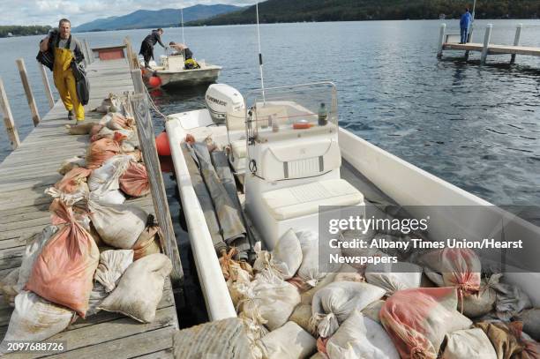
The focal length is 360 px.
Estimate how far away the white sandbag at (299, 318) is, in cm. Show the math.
Opposite edges: (308, 304), (308, 331)
Actual span ≈ 22.7 cm
Span in pixels = 331 − 304 = 27 px
Depth = focal length × actual span ÷ span in pixels = 360 × 22.7 ÷ 27 = 302.7 cm
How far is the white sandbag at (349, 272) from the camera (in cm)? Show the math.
Opposite edges: (335, 276), (364, 278)
Actual span ≈ 27.3 cm
Span in pixels = √((364 − 335)² + (278 − 276)²) = 29 px
Depth = focal length × actual span ÷ span in pixels = 360 × 27.3 ÷ 29 = 338.9 cm
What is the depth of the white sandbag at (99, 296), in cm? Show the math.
Opposite edges: (98, 282), (87, 316)
Actual span ≈ 26.9 cm
Span in pixels = √((98 − 87)² + (316 − 282)²) = 36 px
Depth = focal length × actual span ÷ span in pixels = 360 × 26.9 ÷ 36 = 269.0 cm
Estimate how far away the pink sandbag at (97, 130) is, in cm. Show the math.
Opposite edges: (101, 124), (90, 136)
Actual span ≈ 32.2 cm
Span in pixels = √((101 − 90)² + (136 − 124)²) = 16 px
Depth = focal length × actual span ÷ span in pixels = 360 × 32.2 ÷ 16 = 724.5 cm
